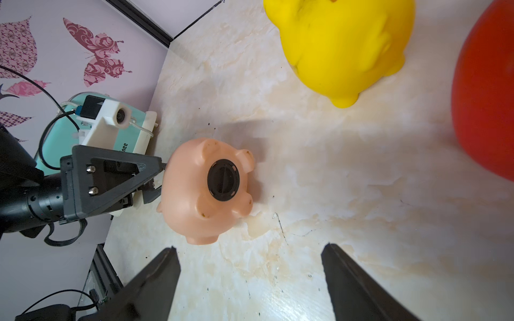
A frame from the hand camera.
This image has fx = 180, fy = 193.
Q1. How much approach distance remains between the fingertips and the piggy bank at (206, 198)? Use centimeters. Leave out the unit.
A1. 7.4

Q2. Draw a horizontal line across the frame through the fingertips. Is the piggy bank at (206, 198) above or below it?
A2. above

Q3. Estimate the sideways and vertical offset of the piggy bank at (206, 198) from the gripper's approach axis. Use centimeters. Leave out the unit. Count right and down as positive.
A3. [-4.4, 2.5]

